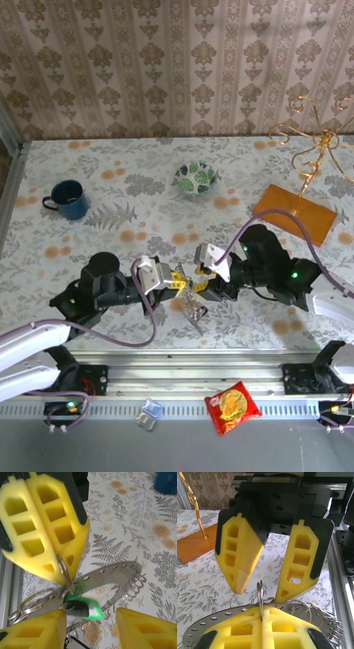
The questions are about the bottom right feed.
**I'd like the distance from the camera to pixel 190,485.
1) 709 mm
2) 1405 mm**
1

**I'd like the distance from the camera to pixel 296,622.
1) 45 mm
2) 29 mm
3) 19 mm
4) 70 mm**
4

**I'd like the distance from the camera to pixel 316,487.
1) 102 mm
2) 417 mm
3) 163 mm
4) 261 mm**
1

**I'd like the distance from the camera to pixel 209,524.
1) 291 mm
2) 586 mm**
2

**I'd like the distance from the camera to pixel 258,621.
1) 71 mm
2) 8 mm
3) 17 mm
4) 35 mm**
1

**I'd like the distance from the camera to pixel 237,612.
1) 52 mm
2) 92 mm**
2

